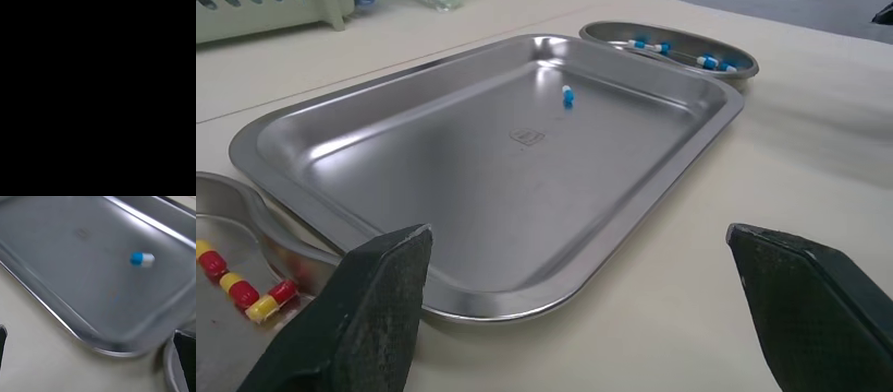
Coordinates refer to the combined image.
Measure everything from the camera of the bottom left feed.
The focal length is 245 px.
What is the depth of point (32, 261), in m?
0.258
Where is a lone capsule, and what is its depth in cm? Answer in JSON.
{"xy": [142, 259], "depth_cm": 25.5}
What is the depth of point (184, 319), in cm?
19.3
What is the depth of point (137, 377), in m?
0.187
